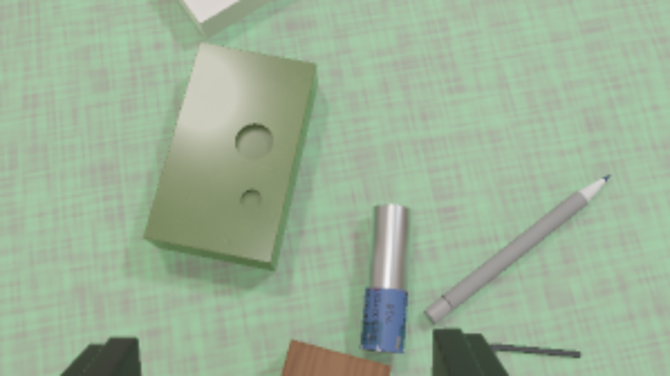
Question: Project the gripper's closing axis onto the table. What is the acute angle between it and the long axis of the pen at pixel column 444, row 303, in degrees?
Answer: 35

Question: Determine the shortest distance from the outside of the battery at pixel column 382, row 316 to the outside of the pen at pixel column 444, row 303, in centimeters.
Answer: 1.0

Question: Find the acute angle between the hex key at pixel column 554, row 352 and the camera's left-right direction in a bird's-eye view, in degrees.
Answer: 5

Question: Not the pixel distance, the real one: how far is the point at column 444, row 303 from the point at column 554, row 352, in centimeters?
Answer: 5.9

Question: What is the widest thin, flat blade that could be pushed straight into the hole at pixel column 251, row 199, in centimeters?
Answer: 1.0

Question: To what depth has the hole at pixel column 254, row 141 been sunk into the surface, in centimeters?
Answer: 0.5

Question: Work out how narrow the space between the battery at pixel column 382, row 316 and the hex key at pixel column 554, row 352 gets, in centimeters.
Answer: 4.3

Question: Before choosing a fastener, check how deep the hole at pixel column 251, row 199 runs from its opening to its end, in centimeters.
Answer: 0.4

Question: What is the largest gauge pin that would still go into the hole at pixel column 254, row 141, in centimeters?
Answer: 1.9

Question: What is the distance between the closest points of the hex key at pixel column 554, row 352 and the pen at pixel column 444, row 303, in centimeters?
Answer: 2.3

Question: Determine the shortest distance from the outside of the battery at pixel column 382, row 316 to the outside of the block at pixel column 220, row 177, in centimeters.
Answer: 4.2

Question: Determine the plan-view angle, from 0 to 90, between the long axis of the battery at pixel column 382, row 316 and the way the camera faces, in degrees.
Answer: 5

